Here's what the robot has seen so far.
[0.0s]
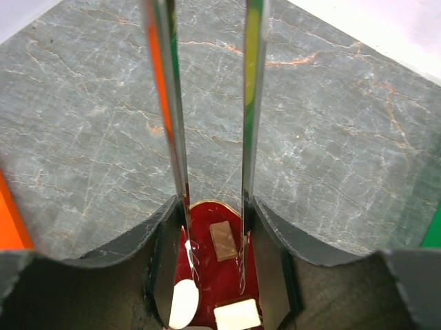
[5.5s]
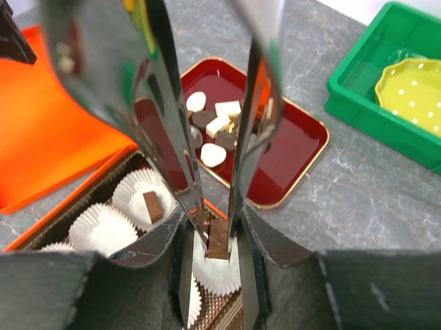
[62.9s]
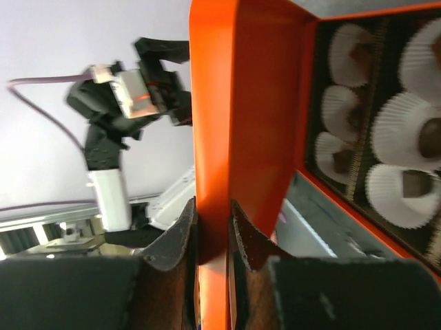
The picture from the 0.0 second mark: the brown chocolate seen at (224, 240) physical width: 1.9 cm
